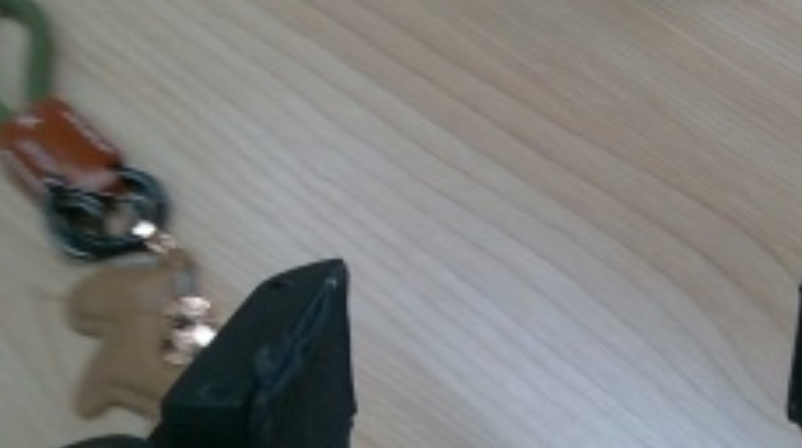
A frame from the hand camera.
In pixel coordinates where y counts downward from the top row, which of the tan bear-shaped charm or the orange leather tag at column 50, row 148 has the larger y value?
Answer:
The tan bear-shaped charm
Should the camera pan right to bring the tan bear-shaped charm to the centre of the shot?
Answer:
No
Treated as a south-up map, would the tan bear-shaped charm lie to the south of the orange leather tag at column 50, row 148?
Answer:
No
